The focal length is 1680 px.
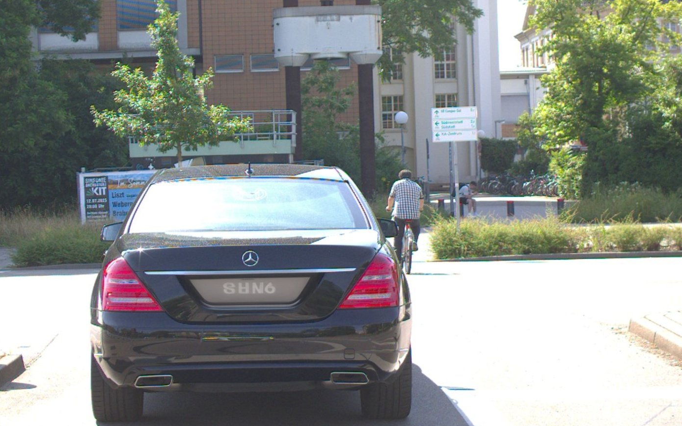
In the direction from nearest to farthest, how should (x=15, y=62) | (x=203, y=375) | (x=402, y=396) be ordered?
(x=203, y=375)
(x=402, y=396)
(x=15, y=62)

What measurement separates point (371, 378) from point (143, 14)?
227 ft

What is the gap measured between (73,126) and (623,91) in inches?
1299

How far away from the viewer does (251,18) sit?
76.5m

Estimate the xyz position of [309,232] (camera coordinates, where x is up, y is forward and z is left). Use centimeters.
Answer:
(-10, 913, 17)

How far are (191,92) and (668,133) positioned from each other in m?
34.3

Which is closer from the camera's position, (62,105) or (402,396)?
(402,396)

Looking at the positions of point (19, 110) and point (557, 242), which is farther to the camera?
point (19, 110)

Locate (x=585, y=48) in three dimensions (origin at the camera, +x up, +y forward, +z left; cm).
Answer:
(714, 7363, -1066)

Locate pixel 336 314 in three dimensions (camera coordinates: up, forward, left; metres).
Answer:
(-0.52, 8.70, 0.03)

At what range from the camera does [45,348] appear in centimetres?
1438

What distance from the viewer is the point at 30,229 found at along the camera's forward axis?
4741 centimetres

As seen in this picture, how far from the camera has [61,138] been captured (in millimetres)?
51882

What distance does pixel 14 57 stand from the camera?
49350 mm

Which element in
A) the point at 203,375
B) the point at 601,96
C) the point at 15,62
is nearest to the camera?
the point at 203,375

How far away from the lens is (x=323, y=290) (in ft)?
28.5

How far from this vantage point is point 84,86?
59.4 metres

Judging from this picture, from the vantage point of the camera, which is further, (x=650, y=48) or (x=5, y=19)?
(x=650, y=48)

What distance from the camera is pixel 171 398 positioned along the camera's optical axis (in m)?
8.97

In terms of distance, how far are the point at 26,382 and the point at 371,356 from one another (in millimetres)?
4070

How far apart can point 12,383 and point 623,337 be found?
5.43 m

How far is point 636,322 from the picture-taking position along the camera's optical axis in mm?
15530

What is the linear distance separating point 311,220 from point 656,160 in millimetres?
61736
